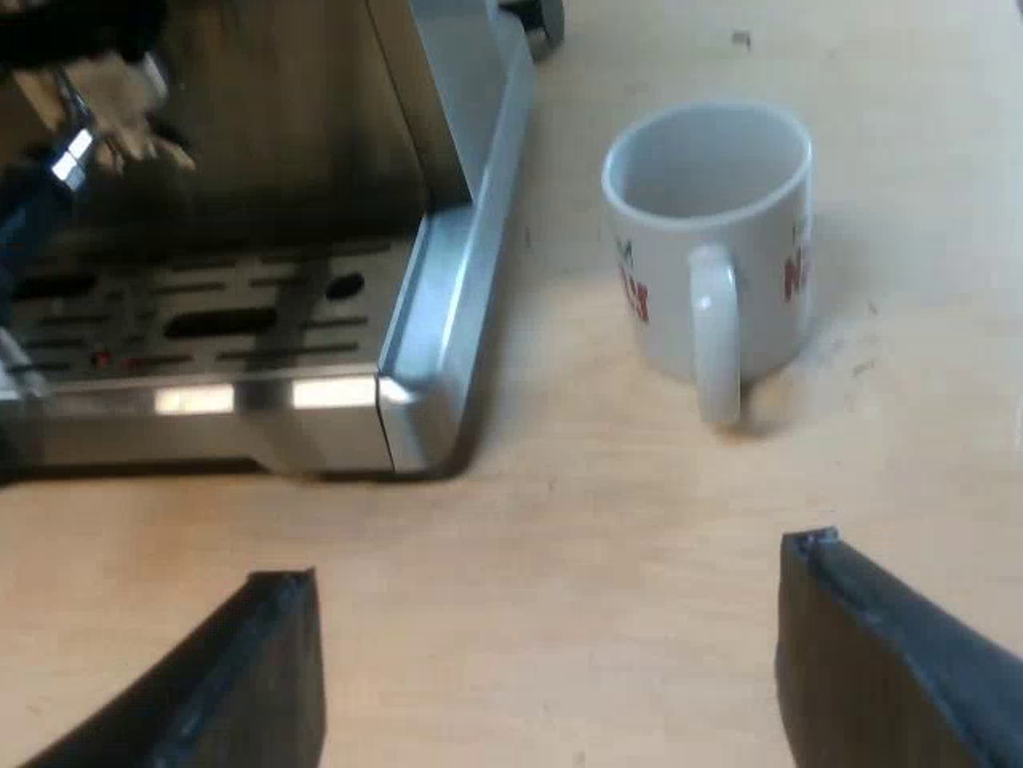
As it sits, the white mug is 9 centimeters tall.
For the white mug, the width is 8 centimeters.
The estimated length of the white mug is 14 centimeters.
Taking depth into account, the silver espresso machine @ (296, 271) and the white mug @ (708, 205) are 19 centimeters apart.
